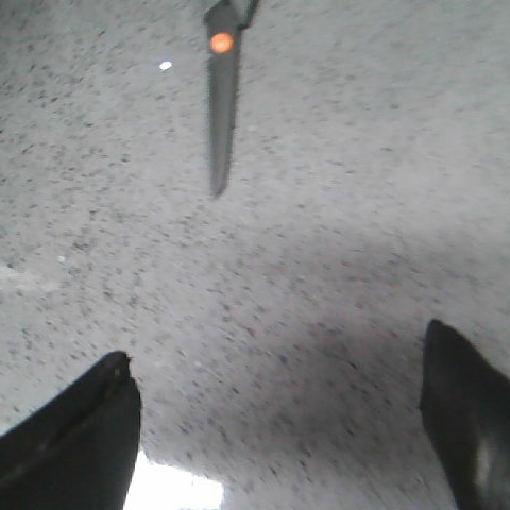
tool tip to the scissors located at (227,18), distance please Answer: Approximately 21.3 centimeters.
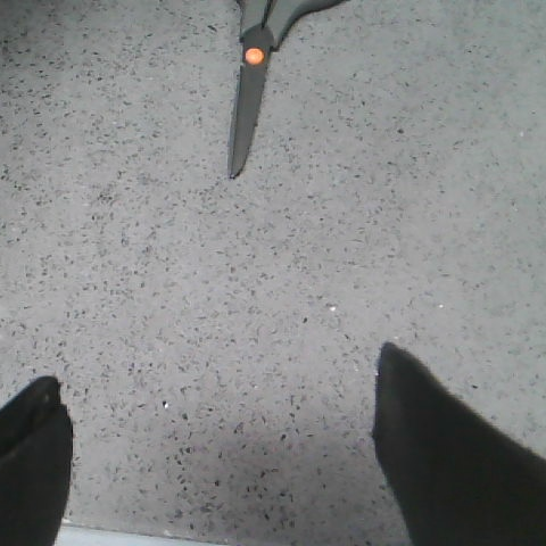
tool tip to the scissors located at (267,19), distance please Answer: Approximately 28.0 centimeters.
